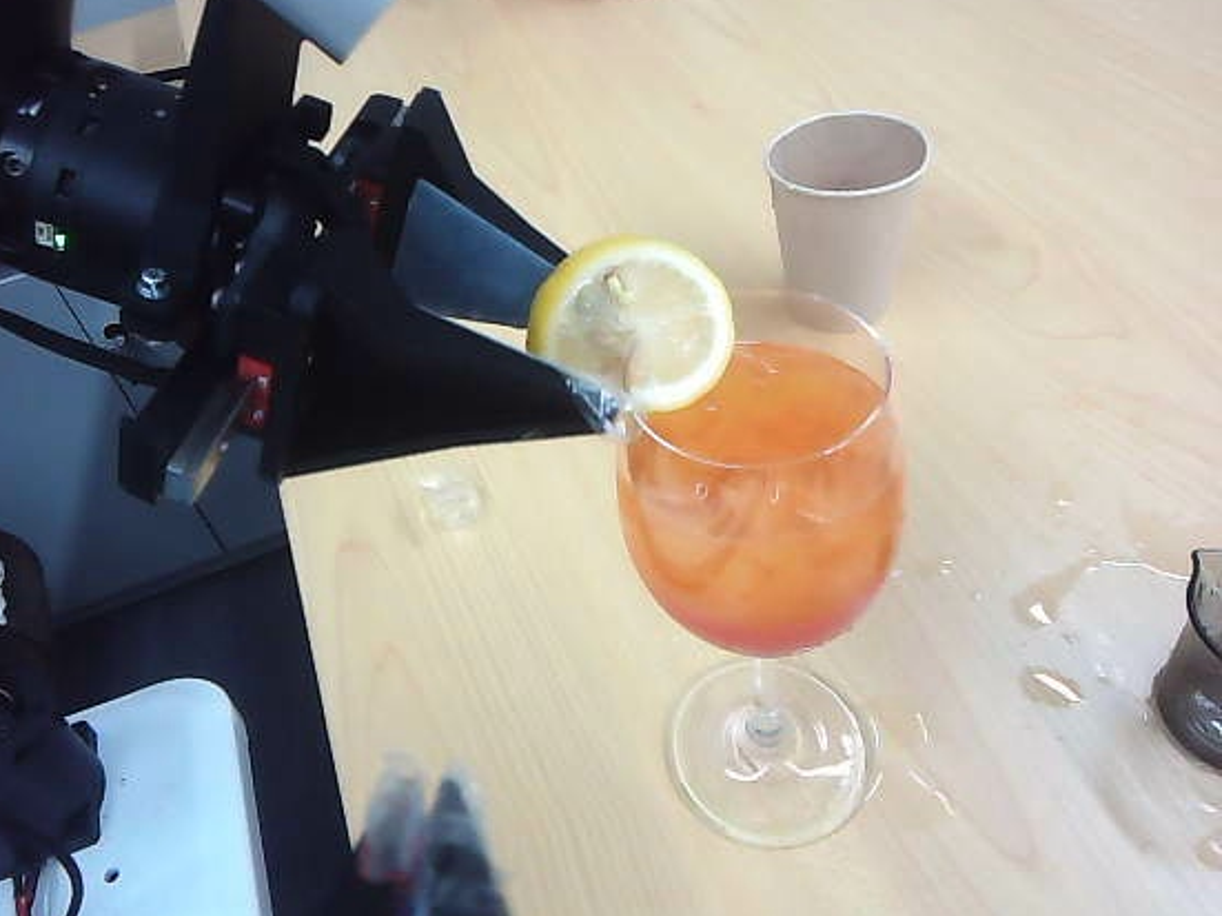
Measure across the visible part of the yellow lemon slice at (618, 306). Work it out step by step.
Real size ≈ 4.9 cm
Endpoints: (556, 268), (724, 371)
Apparent size = √((724 − 556)² + (371 − 268)²) = 197 px
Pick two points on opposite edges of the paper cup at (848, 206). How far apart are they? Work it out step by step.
Real size ≈ 6.5 cm
Endpoints: (769, 182), (901, 223)
Apparent size = √((901 − 769)² + (223 − 182)²) = 138 px
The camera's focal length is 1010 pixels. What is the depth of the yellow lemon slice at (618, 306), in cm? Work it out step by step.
Distance from the camera = focal length × real size / apparent size = 1010 × 4.9 / 197 = 25.1 cm
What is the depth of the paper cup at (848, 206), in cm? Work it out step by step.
Distance from the camera = focal length × real size / apparent size = 1010 × 6.5 / 138 = 47.6 cm
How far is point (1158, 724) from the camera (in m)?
0.36
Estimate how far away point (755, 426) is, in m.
0.25
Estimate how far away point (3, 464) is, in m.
1.18
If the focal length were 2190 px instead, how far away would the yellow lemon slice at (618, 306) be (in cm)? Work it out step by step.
Distance from the camera = focal length × real size / apparent size = 2190 × 4.9 / 197 = 54.5 cm
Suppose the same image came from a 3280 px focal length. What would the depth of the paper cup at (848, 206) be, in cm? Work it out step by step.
Distance from the camera = focal length × real size / apparent size = 3280 × 6.5 / 138 = 154.5 cm
